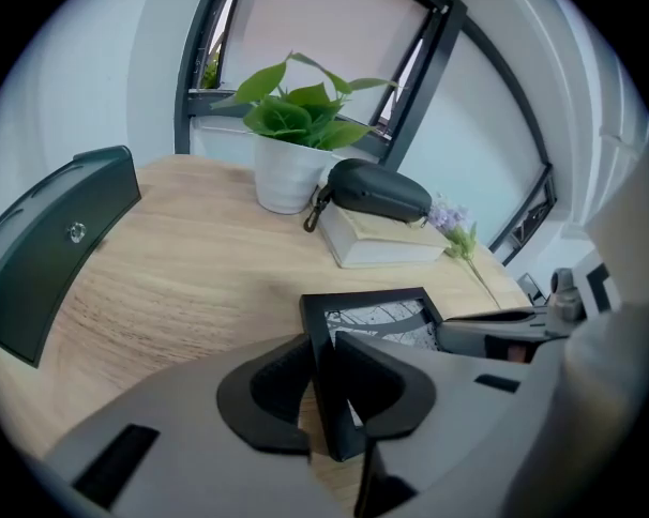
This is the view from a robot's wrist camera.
<question>Please report the distance between the lens and the spot at (x=243, y=325).</question>
<answer>10.3 centimeters</answer>
<question>Please report the distance between the lens and the spot at (x=261, y=346).</question>
<answer>8.6 centimeters</answer>
<question>Please report the distance between the lens and the spot at (x=448, y=195).</question>
<answer>86.6 centimeters</answer>
<question>Please report the distance between the lens and the spot at (x=346, y=401).</question>
<answer>9.6 centimeters</answer>
<question>Please report the distance between the lens and the spot at (x=385, y=307).</question>
<answer>14.3 centimeters</answer>
<question>Please report the distance between the lens and the spot at (x=456, y=332).</question>
<answer>12.9 centimeters</answer>
<question>The spot at (x=258, y=371) is how far from the camera?</question>
<answer>6.0 centimeters</answer>
<question>Estimate the distance that separates the spot at (x=346, y=401) and the spot at (x=261, y=346).</question>
<answer>7.7 centimeters</answer>
